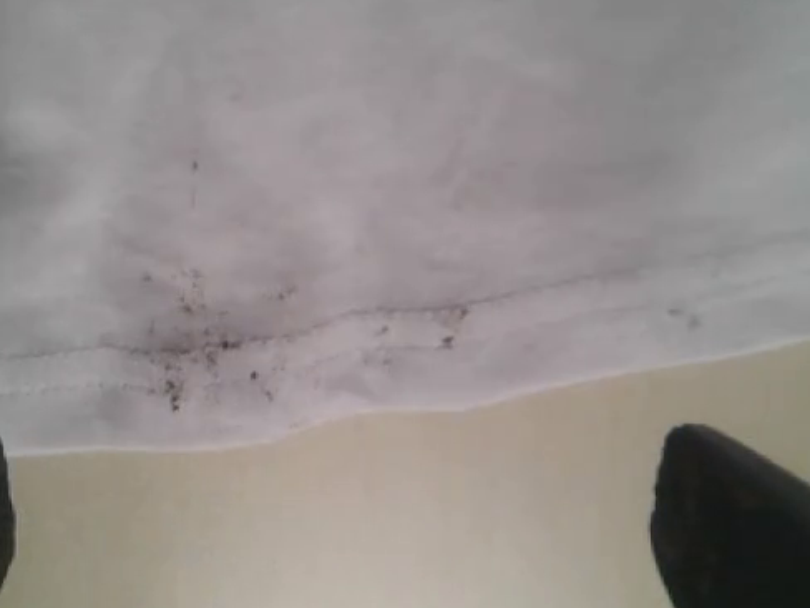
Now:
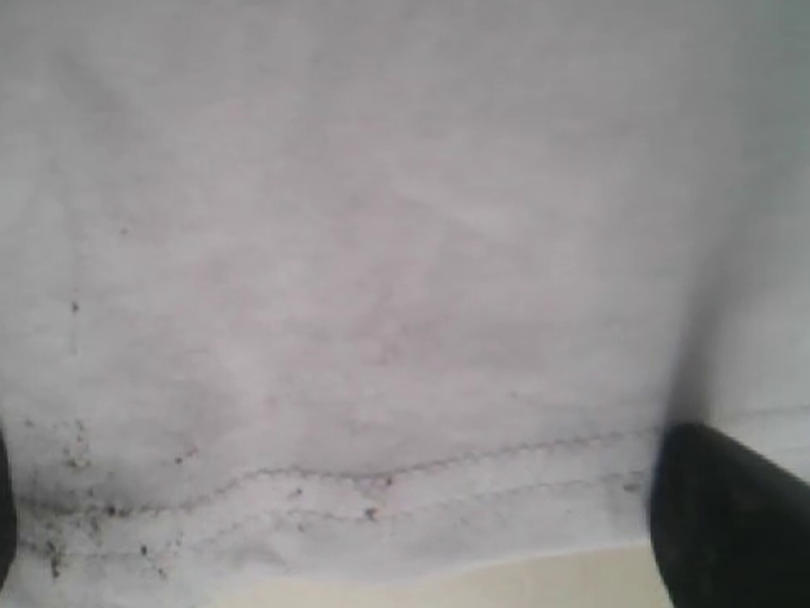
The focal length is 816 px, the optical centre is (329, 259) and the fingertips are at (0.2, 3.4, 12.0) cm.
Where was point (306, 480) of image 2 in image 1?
[390, 318]
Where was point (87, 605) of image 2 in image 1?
[205, 430]
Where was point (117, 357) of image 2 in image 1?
[228, 210]
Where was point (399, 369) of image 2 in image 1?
[469, 213]
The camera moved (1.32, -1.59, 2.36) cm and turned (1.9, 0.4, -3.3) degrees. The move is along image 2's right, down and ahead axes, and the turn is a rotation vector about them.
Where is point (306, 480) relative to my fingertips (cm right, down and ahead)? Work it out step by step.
In image 1: (390, 318)
Lens distortion: small
With the camera's turn undone = (390, 318) rotated by (-1.9, -0.4, 3.3) degrees = (380, 348)
Parallax in y = 348 - 480 = -132 px
Pixels from centre = 348 - 259 = 89 px
Depth = (focal length · move down - pixels from centre · move ahead) / parallax = (816 · (-1.59) - 89 · 2.36) / (-132) = (-1297.44 - 210.04) / (-132) = -1507.48 / (-132) = 11.4 cm
Right of the camera = (x - centre x) · depth / focal length = (306 - 329) · 11.4 / 816 = -0.3 cm
Down from the camera = (y - centre y) · depth / focal length = (480 - 259) · 11.4 / 816 = 3.1 cm
From the fingertips = (right, down, depth) - fingertips = (-0.3, 3.1, 11.4) - (0.2, 3.4, 12.0) = (-0.5, -0.3, -0.6) cm
If I closed now, would that point be between the fingertips? yes
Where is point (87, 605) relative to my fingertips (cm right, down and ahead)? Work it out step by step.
In image 1: (205, 430)
Lens distortion: small
With the camera's turn undone = (205, 430) rotated by (-1.9, -0.4, 3.3) degrees = (188, 451)
Parallax in y = 451 - 605 = -154 px
Pixels from centre = 451 - 259 = 192 px
Depth = (focal length · move down - pixels from centre · move ahead) / parallax = (816 · (-1.59) - 192 · 2.36) / (-154) = (-1297.44 - 453.12) / (-154) = -1750.56 / (-154) = 11.4 cm
Right of the camera = (x - centre x) · depth / focal length = (87 - 329) · 11.4 / 816 = -3.4 cm
Down from the camera = (y - centre y) · depth / focal length = (605 - 259) · 11.4 / 816 = 4.8 cm
From the fingertips = (right, down, depth) - fingertips = (-3.4, 4.8, 11.4) - (0.2, 3.4, 12.0) = (-3.6, 1.4, -0.6) cm
If I closed now, would that point be between the fingertips? maybe
